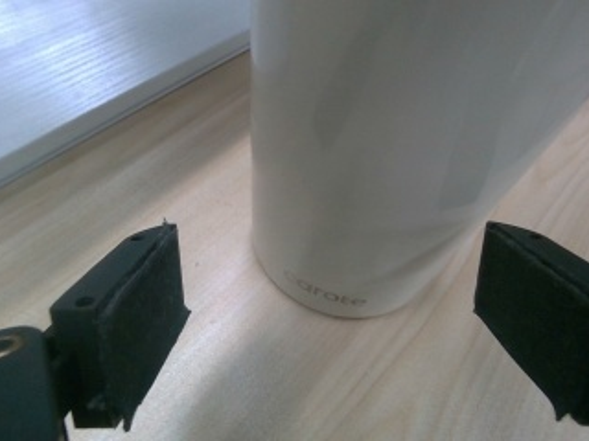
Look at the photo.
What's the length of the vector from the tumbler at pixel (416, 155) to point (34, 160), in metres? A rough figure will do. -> 0.17 m
